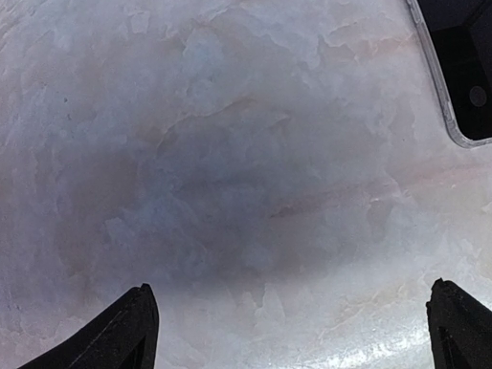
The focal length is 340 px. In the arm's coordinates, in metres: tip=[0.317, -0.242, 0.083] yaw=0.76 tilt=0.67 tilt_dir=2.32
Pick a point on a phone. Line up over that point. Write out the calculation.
Phone: at (482, 73)
Where the gripper would land: (290, 268)
Error right in the image ≈ 0.120 m
Error up in the image ≈ 0.106 m
Image right, in the arm's axes = (cos(yaw), sin(yaw)) = (cos(0.76), sin(0.76)) = (0.725, 0.689)
Image up, in the arm's axes = (-sin(yaw), cos(yaw)) = (-0.689, 0.725)
Move = error right × image right + error up × image up = 0.120 × (0.725, 0.689) + 0.106 × (-0.689, 0.725) = (0.014, 0.160) m
New position = tip + move = (0.317, -0.242) + (0.014, 0.160) = (0.331, -0.082) m
Distance to move = √(0.014² + 0.160²) = 0.161 m
Lined up already (within 0.02 m)? 0.161 ≥ 0.02, so no
